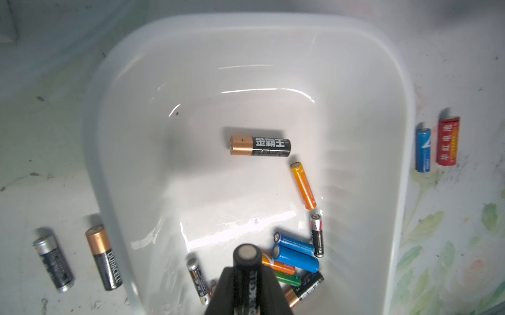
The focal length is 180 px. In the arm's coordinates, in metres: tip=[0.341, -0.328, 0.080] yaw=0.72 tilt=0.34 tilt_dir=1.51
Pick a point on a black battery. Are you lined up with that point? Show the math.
Black battery: at (246, 275)
Spot straight below the gripper: (247, 268)
Error right in the image ~ -0.003 m
Error up in the image ~ 0.010 m (as if seen from straight overhead; perspective puts the point's pixel below the landing spot)
Image right, in the arm's axes = (cos(yaw), sin(yaw)) = (cos(0.72), sin(0.72)) = (0.752, 0.659)
Image up, in the arm's axes = (-sin(yaw), cos(yaw)) = (-0.659, 0.752)
Move = error right * image right + error up * image up = -0.003 * (0.752, 0.659) + 0.010 * (-0.659, 0.752) = (-0.009, 0.006) m
New position = tip + move = (0.341, -0.328) + (-0.009, 0.006) = (0.332, -0.322) m
Distance to move = sqrt((-0.009)**2 + 0.006**2) = 0.011 m
Lined up (within 0.02 m)? 0.011 < 0.02, so yes
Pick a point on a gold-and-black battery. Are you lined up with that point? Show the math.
Gold-and-black battery: at (259, 146)
Spot straight below the gripper: (247, 268)
Error right in the image ~ 0.023 m
Error up in the image ~ 0.055 m
Image right, in the arm's axes = (cos(yaw), sin(yaw)) = (cos(0.72), sin(0.72)) = (0.752, 0.659)
Image up, in the arm's axes = (-sin(yaw), cos(yaw)) = (-0.659, 0.752)
Move = error right * image right + error up * image up = 0.023 * (0.752, 0.659) + 0.055 * (-0.659, 0.752) = (-0.019, 0.057) m
New position = tip + move = (0.341, -0.328) + (-0.019, 0.057) = (0.322, -0.271) m
Distance to move = sqrt((-0.019)**2 + 0.057**2) = 0.060 m
Lined up (within 0.02 m)? 0.060 >= 0.02, so no
